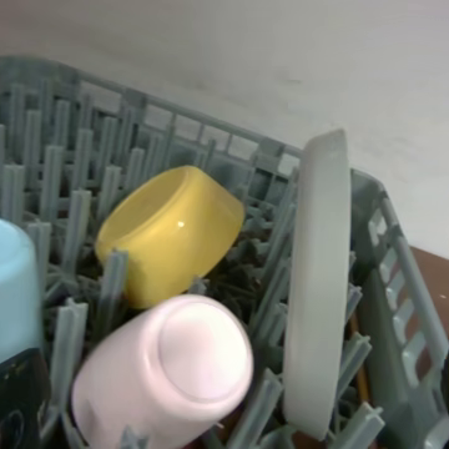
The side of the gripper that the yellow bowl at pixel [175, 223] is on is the left.
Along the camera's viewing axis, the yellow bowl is 10.4 in out.
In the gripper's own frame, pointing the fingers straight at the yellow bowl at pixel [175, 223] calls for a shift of 1.9 in left and 1.7 in down.
